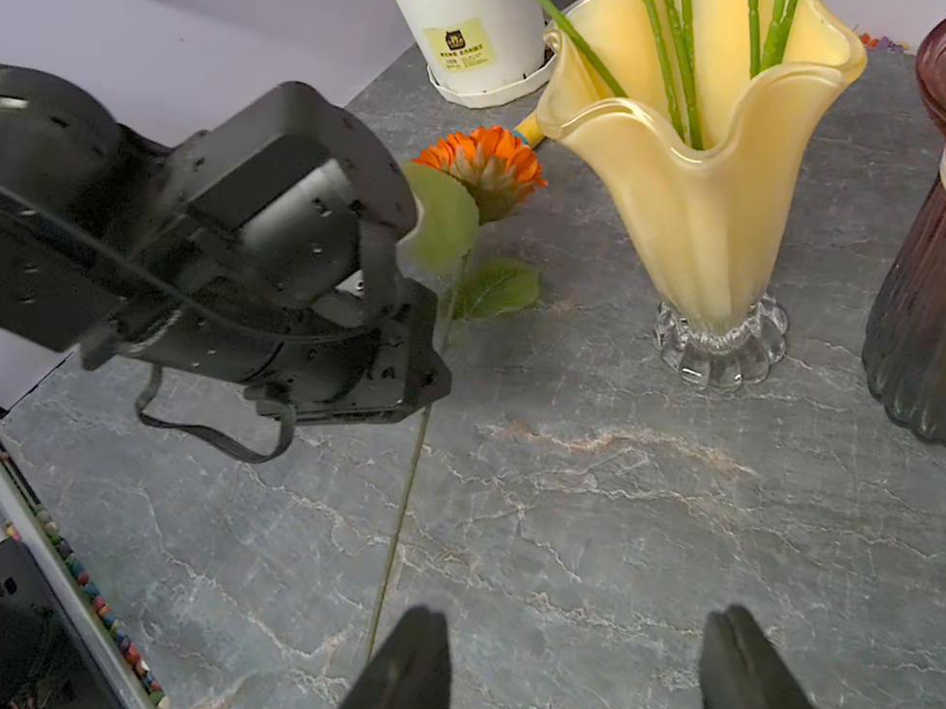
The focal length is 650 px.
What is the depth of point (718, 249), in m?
0.335
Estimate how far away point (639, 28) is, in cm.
33.1
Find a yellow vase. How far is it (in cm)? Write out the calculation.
Pixel: (702, 205)
Edge pixels: (537, 115), (793, 189)
Size in the image = √((793 − 537)² + (189 − 115)²) = 266 px
True size ≈ 13.1 cm
Distance from the camera = focal length × true size ÷ size in the image = 650 × 13.1 ÷ 266 = 32.0 cm
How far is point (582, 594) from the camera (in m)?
0.378
